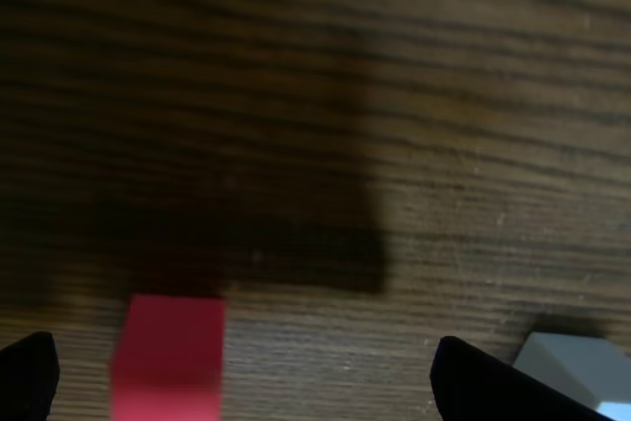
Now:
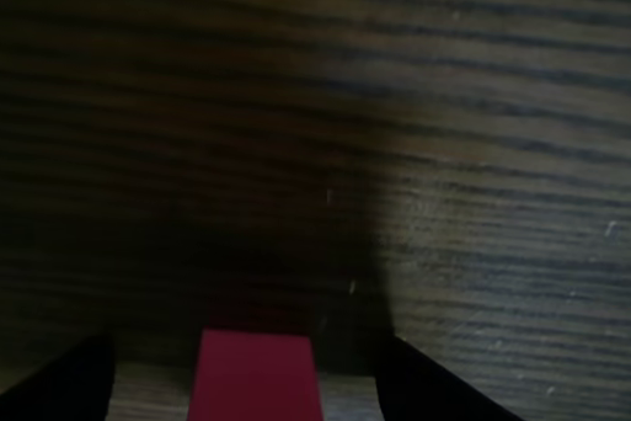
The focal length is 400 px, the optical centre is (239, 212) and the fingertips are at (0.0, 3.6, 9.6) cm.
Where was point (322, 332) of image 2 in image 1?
[236, 293]
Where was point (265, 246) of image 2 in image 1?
[182, 222]
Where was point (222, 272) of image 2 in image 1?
[147, 243]
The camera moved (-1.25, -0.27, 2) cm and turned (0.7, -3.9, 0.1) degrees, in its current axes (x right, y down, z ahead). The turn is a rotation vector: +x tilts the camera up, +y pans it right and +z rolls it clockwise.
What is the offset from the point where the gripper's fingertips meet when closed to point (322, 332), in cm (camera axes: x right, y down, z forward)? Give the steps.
Match in image 1: (236, 293)
Lens distortion: small
Without the rotation = (236, 293) rotated by (-0.7, 3.9, -0.1) degrees = (263, 298)
Shift in x = 263 - 322 = -59 px
Pixels from centre = 263 - 239 = 24 px
Depth = (focal length * move right - pixels from centre * move ahead) / shift = (400 * (-1.25) - 24 * 2) / (-59) = (-500 - 48) / (-59) = -548 / (-59) = 9.3 cm
Right of the camera = (x - centre x) * depth / focal length = (322 - 239) * 9.3 / 400 = 1.9 cm
Down from the camera = (y - centre y) * depth / focal length = (332 - 212) * 9.3 / 400 = 2.8 cm
From the fingertips = (right, down, depth) - fingertips = (1.9, 2.8, 9.3) - (0.0, 3.6, 9.6) = (1.9, -0.8, -0.3) cm
Between the fingers? yes
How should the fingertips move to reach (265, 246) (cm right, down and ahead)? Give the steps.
Match in image 1: (182, 222)
Lens distortion: small
Without the rotation = (182, 222) rotated by (-0.7, 3.9, -0.1) degrees = (210, 227)
Shift in x = 210 - 265 = -55 px
Pixels from centre = 210 - 239 = -29 px
Depth = (focal length * move right - pixels from centre * move ahead) / shift = (400 * (-1.25) - (-29) * 2) / (-55) = (-500 - (-58)) / (-55) = -442 / (-55) = 8.0 cm
Right of the camera = (x - centre x) * depth / focal length = (265 - 239) * 8.0 / 400 = 0.5 cm
Down from the camera = (y - centre y) * depth / focal length = (246 - 212) * 8.0 / 400 = 0.7 cm
From the fingertips = (right, down, depth) - fingertips = (0.5, 0.7, 8.0) - (0.0, 3.6, 9.6) = (0.5, -2.9, -1.6) cm
Between the fingers? no
